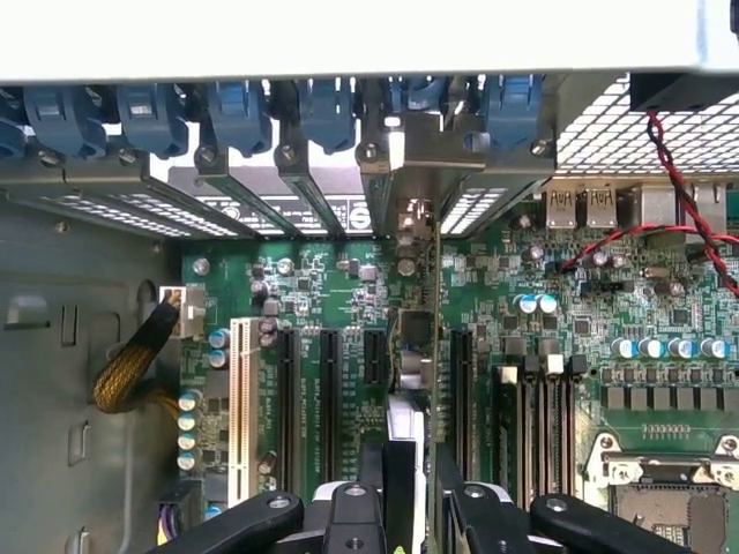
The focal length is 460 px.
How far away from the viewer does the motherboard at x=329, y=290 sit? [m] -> The camera is 0.221 m from the motherboard at x=329, y=290.
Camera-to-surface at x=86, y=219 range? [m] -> 0.156 m, roughly.
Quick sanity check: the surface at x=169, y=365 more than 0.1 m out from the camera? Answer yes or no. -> Yes.
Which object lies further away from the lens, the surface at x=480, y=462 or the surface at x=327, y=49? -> I'd go with the surface at x=480, y=462.
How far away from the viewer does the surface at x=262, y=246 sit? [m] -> About 0.223 m from the camera.
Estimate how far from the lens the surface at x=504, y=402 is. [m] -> It's roughly 0.199 m from the lens.
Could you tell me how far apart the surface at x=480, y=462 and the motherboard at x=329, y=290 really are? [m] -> I'd say 0.109 m.
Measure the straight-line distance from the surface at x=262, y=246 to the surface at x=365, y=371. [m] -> About 0.078 m, straight-line.
